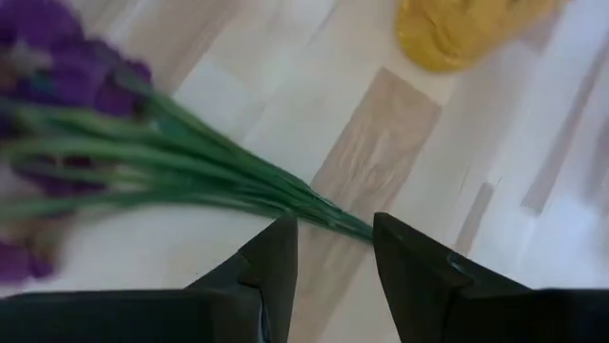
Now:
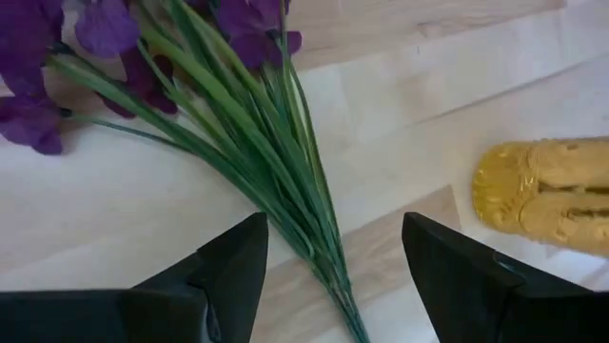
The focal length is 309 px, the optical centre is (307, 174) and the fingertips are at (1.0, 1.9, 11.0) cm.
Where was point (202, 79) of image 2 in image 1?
[109, 153]
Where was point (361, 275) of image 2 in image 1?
[357, 199]
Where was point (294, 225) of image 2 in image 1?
[263, 201]
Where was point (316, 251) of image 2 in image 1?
[296, 207]
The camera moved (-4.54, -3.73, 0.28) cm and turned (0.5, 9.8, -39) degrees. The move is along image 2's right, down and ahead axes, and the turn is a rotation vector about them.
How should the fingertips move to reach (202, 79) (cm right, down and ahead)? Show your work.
In image 1: (109, 153)
Lens distortion: small
Corrected for the turn = (109, 153) rotated by (-0.5, -9.8, 39) degrees = (97, 0)
Shift in x = 97 - 202 = -105 px
Pixels from centre = 97 - 307 = -210 px
Depth = (focal length · move right - pixels from centre · move ahead) / shift = (309 · (-4.54) - (-210) · 0.28) / (-105) = (-1402.86 - (-58.8)) / (-105) = -1344.06 / (-105) = 12.8 cm
Right of the camera = (x - centre x) · depth / focal length = (202 - 307) · 12.8 / 309 = -4.3 cm
Down from the camera = (y - centre y) · depth / focal length = (79 - 174) · 12.8 / 309 = -3.9 cm
Offset = (right, down, depth) - fingertips = (-4.3, -3.9, 12.8) - (1.0, 1.9, 11.0) = (-5.3, -5.8, 1.8) cm
If I closed now, would that point be between the fingertips? no
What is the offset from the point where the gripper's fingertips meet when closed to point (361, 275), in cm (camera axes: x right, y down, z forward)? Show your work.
In image 1: (357, 199)
Lens distortion: small
Corrected for the turn = (357, 199) rotated by (-0.5, -9.8, 39) degrees = (280, 210)
Shift in x = 280 - 361 = -81 px
Pixels from centre = 280 - 307 = -27 px
Depth = (focal length · move right - pixels from centre · move ahead) / shift = (309 · (-4.54) - (-27) · 0.28) / (-81) = (-1402.86 - (-7.56)) / (-81) = -1395.3 / (-81) = 17.2 cm
Right of the camera = (x - centre x) · depth / focal length = (361 - 307) · 17.2 / 309 = 3.0 cm
Down from the camera = (y - centre y) · depth / focal length = (275 - 174) · 17.2 / 309 = 5.6 cm
Offset = (right, down, depth) - fingertips = (3.0, 5.6, 17.2) - (1.0, 1.9, 11.0) = (2.0, 3.7, 6.2) cm
If I closed now, would that point be between the fingertips? no
